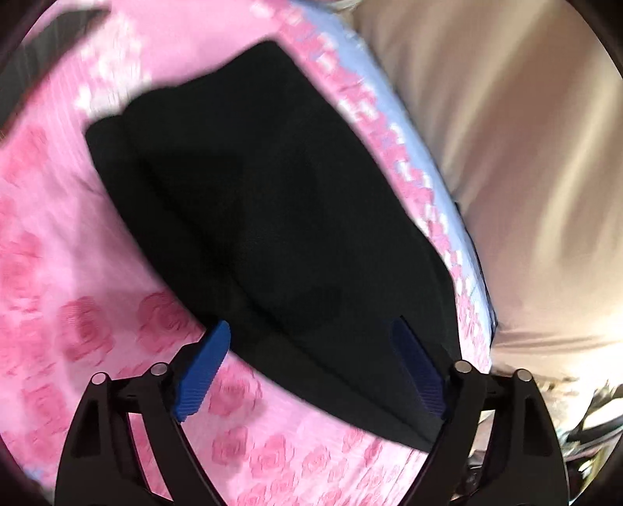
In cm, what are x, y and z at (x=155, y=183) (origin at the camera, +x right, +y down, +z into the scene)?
(-8.3, -3.7, 10.6)

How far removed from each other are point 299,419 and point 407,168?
0.358 m

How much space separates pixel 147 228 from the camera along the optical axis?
0.107m

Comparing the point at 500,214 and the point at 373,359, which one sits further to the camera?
the point at 500,214

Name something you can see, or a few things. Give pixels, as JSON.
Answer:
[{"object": "dark phone", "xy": [58, 30]}, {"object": "pink rose-print bedsheet", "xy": [78, 295]}]

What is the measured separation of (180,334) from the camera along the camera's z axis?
0.114m

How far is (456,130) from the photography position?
339 millimetres

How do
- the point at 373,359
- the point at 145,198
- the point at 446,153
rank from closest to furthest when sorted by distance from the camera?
the point at 145,198
the point at 373,359
the point at 446,153

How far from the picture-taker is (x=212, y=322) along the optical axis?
4.86 inches

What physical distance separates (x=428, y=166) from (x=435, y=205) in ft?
0.263

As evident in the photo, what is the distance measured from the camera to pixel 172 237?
4.43 inches

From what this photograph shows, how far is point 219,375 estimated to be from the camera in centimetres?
12.3

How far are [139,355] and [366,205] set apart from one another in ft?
0.654

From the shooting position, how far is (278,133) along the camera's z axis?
161 mm

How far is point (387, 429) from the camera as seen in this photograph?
21.2 cm

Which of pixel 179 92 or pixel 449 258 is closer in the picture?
pixel 179 92

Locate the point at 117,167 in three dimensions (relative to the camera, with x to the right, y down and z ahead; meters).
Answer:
(-0.105, -0.047, 0.094)

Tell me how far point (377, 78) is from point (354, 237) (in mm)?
355
